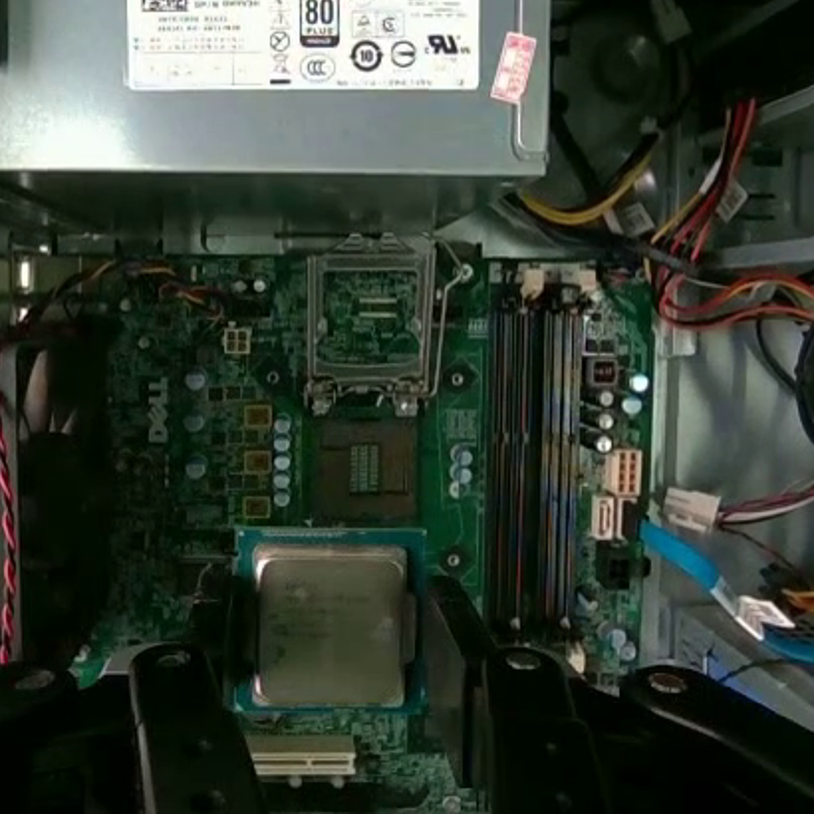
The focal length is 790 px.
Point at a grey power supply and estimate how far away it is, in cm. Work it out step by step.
Pixel: (263, 22)
Opposite edges: (10, 39), (546, 45)
Apparent size = sqrt((546 - 10)**2 + (45 - 39)**2) = 536 px
Real size ~ 11.9 cm
Depth = focal length * real size / apparent size = 790 * 11.9 / 536 = 17.5 cm
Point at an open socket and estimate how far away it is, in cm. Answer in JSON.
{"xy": [366, 467], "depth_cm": 32.0}
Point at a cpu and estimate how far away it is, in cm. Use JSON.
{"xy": [330, 620], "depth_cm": 15.6}
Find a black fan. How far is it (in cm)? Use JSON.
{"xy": [36, 479], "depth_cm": 20.7}
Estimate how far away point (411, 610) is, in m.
0.15
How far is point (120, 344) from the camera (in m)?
0.32
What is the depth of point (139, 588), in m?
0.32
